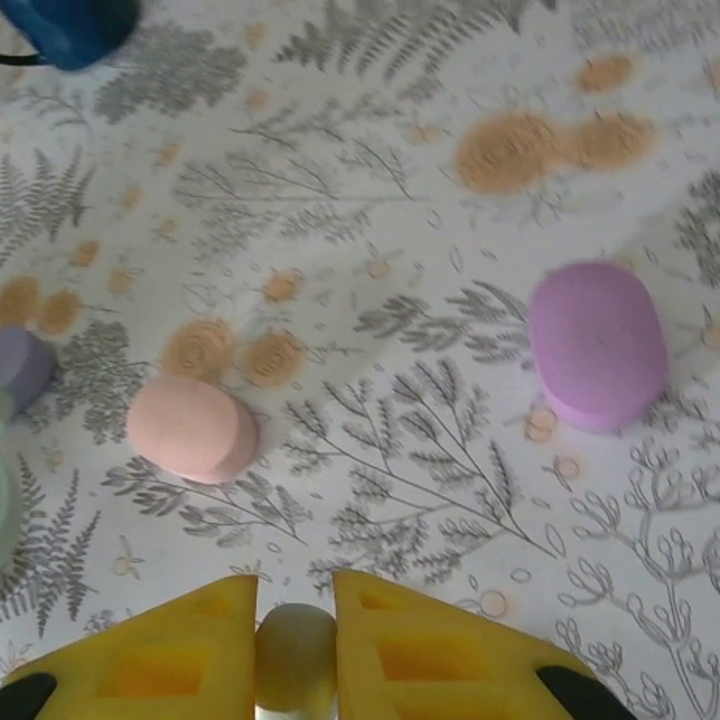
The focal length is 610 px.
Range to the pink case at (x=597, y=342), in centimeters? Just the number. 20.3
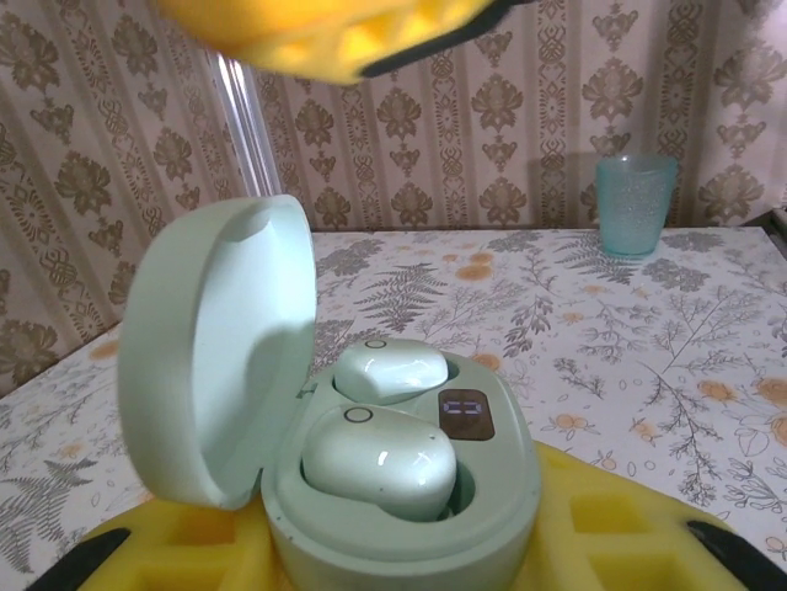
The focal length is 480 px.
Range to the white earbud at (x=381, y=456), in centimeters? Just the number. 6.1
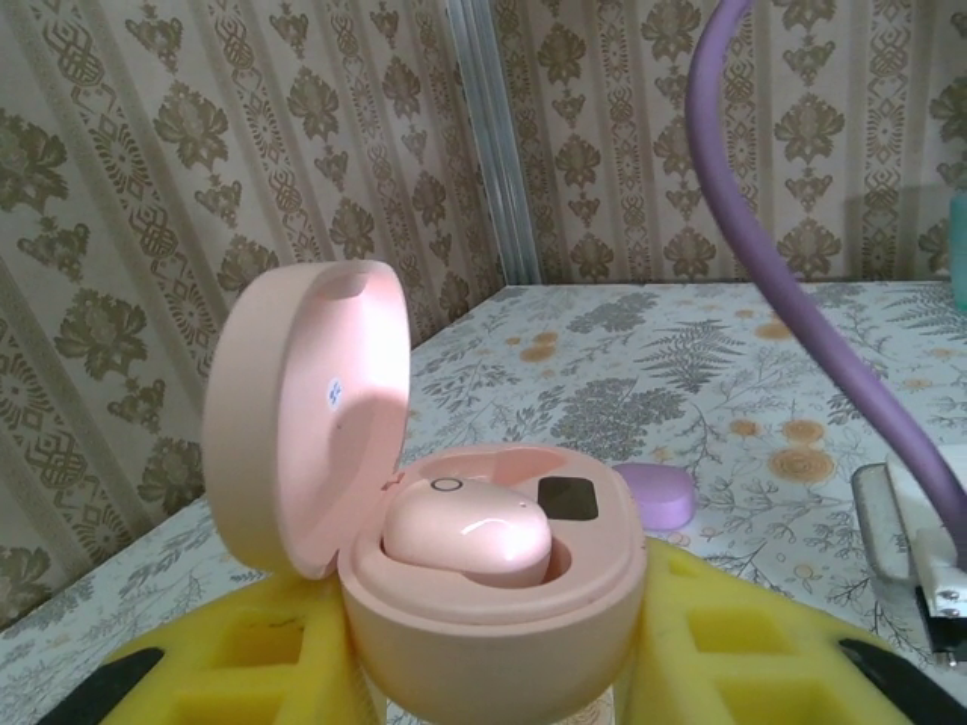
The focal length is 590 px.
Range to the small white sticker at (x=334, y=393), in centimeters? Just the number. 9.0
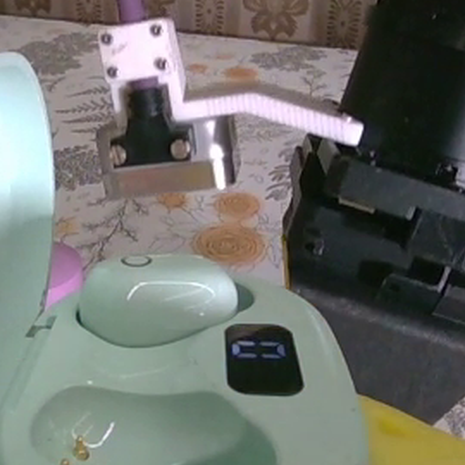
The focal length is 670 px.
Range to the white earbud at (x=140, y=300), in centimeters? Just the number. 9.0
